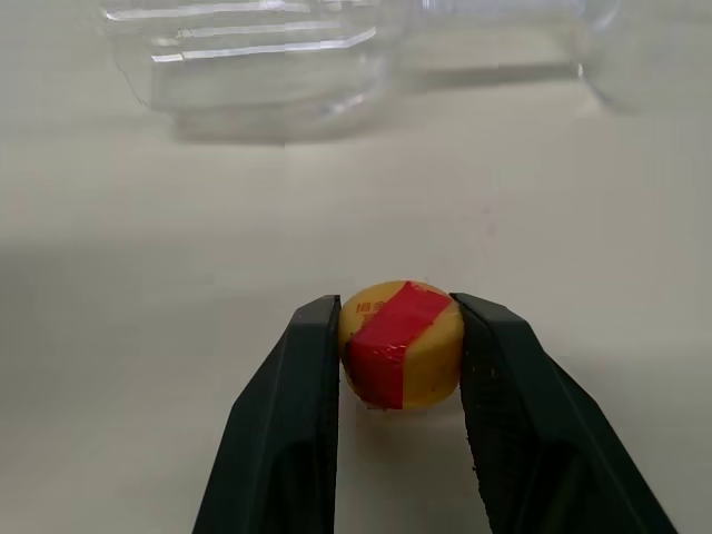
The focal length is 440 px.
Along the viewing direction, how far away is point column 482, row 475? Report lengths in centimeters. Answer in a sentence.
Along the camera's viewing axis, point column 482, row 475 is 8 cm out.
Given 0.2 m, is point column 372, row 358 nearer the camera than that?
Yes
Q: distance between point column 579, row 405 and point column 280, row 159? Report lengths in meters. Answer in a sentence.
Taking depth into account, point column 579, row 405 and point column 280, row 159 are 0.12 m apart.
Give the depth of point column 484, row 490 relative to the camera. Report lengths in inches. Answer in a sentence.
Seen from the camera, point column 484, row 490 lies at a depth of 3 in.
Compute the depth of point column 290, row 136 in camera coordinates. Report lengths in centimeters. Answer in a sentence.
Seen from the camera, point column 290, row 136 lies at a depth of 16 cm.
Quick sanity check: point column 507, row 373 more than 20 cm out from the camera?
No
